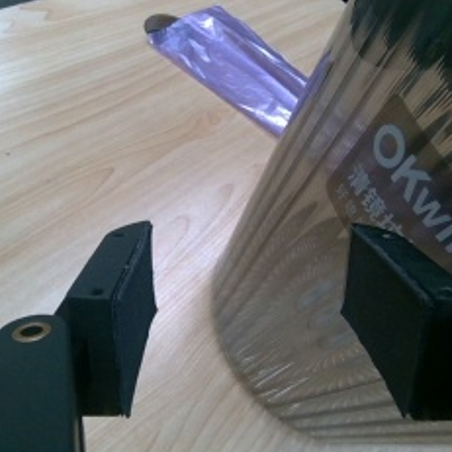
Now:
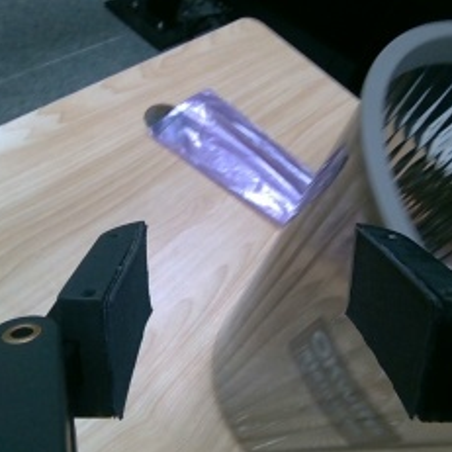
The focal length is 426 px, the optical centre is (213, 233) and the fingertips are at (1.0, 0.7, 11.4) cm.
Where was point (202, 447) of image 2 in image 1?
[195, 382]
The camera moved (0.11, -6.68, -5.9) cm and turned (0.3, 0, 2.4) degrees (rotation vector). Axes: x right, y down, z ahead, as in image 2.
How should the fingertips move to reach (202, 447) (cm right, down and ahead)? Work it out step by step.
Match in image 1: (195, 382)
Lens distortion: small
Without the rotation = (195, 382) rotated by (-0.3, 0, -2.4) degrees = (201, 385)
Parallax in y = 385 - 447 = -62 px
Pixels from centre = 385 - 233 = 152 px
Depth = (focal length * move down - pixels from centre * move ahead) / parallax = (426 * (-6.68) - 152 * (-5.9)) / (-62) = (-2845.68 - (-896.8)) / (-62) = -1948.88 / (-62) = 31.4 cm
Right of the camera = (x - centre x) * depth / focal length = (202 - 213) * 31.4 / 426 = -0.8 cm
Down from the camera = (y - centre y) * depth / focal length = (447 - 233) * 31.4 / 426 = 15.8 cm
Offset = (right, down, depth) - fingertips = (-0.8, 15.8, 31.4) - (1.0, 0.7, 11.4) = (-1.8, 15.1, 20.0) cm
Would the fingertips close on that exact spot? no
